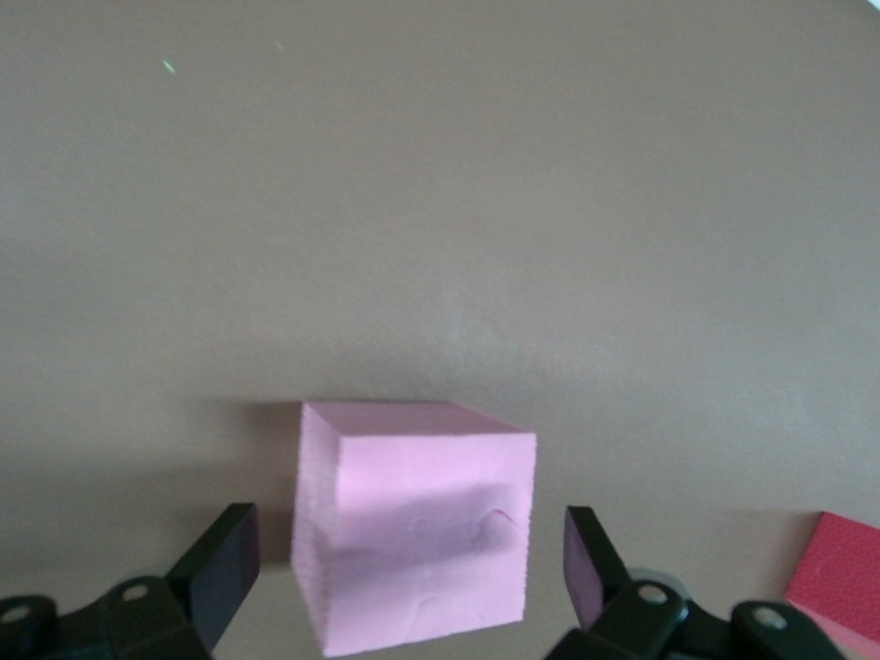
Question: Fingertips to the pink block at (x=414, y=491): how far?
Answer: Approximately 2.4 cm.

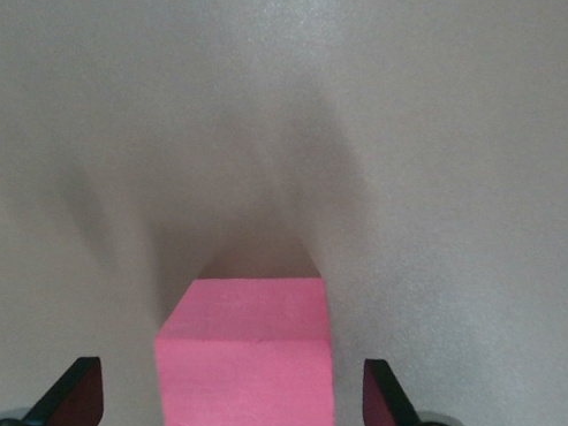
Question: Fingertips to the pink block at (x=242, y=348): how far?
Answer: Approximately 2.5 cm.

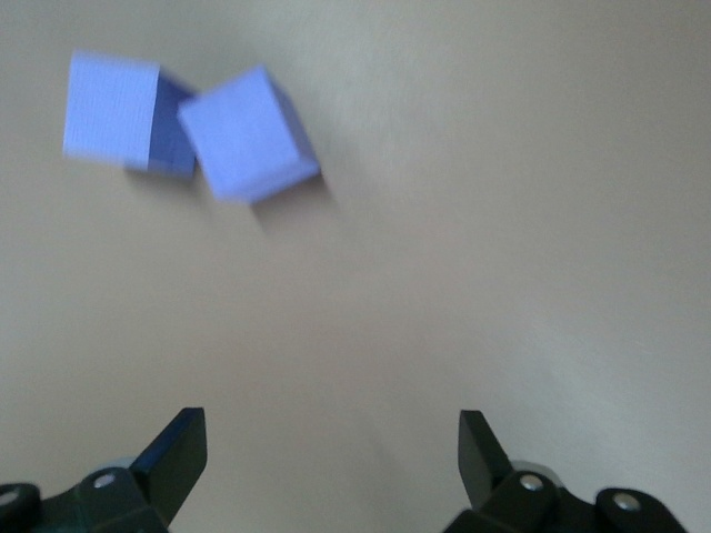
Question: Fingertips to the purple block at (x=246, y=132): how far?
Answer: Approximately 18.3 cm.

